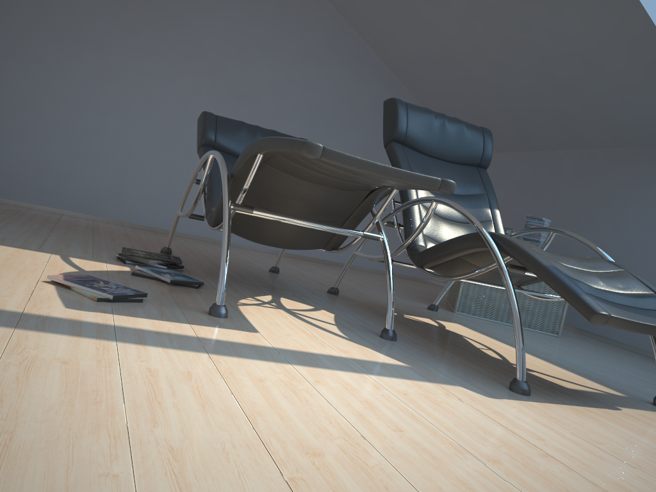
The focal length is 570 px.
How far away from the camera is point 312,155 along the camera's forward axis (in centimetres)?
188

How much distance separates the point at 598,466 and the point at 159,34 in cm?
484

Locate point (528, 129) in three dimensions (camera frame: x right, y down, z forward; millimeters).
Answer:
(1803, -1053, 5117)

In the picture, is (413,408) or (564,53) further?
(564,53)

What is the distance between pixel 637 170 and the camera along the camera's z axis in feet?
14.1

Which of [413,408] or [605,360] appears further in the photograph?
[605,360]

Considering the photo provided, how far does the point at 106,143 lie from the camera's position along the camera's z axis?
495 cm

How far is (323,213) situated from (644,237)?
2.73 meters

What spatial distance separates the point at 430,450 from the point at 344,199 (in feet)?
5.09

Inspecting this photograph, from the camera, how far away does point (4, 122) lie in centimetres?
464

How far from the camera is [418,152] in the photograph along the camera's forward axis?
340 cm

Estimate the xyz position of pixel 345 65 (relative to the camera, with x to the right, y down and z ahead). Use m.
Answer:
(0.18, -1.81, 5.70)

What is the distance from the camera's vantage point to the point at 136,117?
5.02 meters

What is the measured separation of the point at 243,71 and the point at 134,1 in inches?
42.5

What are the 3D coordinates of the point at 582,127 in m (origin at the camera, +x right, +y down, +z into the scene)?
(2.05, -0.95, 4.59)

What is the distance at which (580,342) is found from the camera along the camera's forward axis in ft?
12.9

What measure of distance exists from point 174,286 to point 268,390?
131cm

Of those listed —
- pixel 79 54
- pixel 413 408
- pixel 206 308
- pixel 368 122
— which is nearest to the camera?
pixel 413 408

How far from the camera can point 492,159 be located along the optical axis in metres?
5.90

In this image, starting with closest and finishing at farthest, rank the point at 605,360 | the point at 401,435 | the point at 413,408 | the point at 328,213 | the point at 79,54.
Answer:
the point at 401,435 < the point at 413,408 < the point at 328,213 < the point at 605,360 < the point at 79,54

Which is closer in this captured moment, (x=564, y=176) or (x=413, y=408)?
(x=413, y=408)

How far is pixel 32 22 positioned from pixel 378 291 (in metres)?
3.55

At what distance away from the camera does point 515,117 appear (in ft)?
16.7
